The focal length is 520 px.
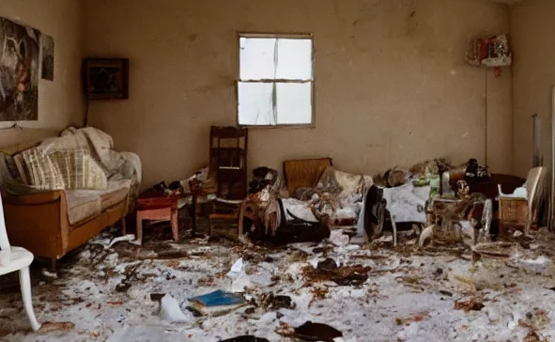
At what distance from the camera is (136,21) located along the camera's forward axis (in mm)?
6378

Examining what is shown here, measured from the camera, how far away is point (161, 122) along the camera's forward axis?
21.3ft

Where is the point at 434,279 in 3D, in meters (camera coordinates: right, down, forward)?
(1.26, 0.87, 4.16)

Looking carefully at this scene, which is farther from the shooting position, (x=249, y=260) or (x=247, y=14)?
(x=247, y=14)

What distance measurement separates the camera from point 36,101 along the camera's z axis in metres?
5.24

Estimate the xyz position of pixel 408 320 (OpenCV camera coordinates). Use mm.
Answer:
(845, 966, 3371)

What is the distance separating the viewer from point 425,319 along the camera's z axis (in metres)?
3.38

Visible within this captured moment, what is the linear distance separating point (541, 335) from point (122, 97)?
5145 mm

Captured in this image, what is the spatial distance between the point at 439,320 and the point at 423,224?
6.91 ft

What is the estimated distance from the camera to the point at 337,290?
3.92 m

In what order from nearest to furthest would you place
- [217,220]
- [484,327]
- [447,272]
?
1. [484,327]
2. [447,272]
3. [217,220]

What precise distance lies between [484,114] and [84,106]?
525 centimetres

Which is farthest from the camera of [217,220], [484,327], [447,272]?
[217,220]

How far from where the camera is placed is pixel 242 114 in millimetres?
6576

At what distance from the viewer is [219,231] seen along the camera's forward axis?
226 inches

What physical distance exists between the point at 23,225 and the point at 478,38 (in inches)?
232

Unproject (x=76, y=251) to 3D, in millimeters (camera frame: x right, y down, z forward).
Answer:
(-1886, 752, 5001)

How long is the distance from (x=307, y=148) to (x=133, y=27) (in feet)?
8.60

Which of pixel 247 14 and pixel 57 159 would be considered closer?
pixel 57 159

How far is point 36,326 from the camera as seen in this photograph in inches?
129

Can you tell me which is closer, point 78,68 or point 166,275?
point 166,275

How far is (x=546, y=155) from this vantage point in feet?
21.3

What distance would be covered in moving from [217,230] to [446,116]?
3.46 meters
